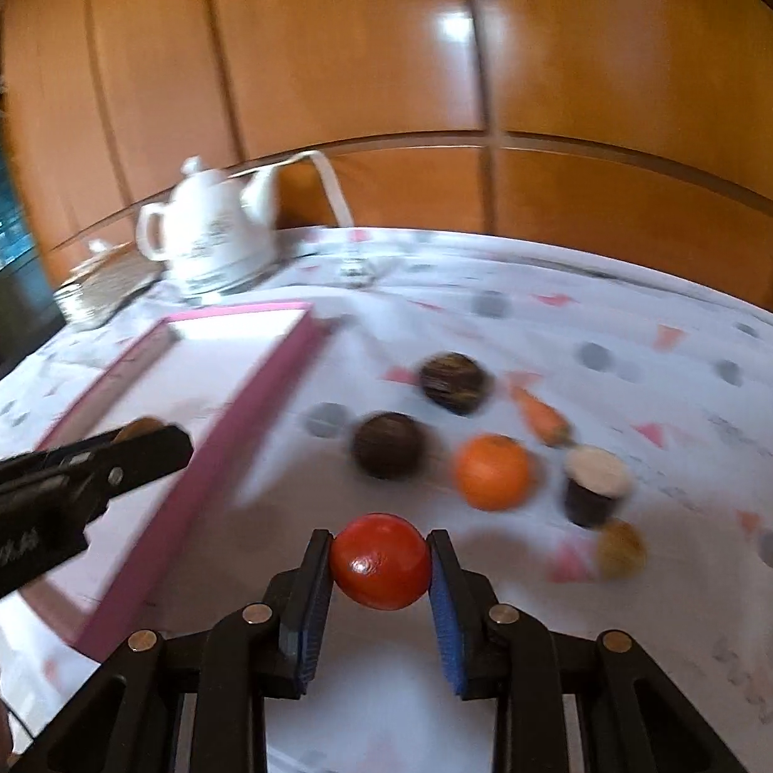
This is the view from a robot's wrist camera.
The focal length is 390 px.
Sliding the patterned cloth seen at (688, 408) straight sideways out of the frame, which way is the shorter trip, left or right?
right
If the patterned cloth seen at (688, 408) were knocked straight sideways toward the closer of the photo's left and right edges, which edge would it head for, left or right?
right
